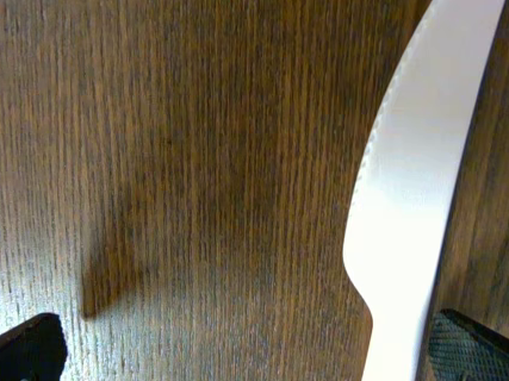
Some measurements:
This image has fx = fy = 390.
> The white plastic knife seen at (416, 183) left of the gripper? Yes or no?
no
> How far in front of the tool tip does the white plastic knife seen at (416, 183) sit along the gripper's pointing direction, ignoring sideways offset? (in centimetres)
For the fingertips to be even with the white plastic knife seen at (416, 183), the arm must advance 1.3 cm.
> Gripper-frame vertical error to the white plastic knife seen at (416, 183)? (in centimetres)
In the end effector frame, the vertical misalignment between the approach axis and the white plastic knife seen at (416, 183) is 3.4 cm up.
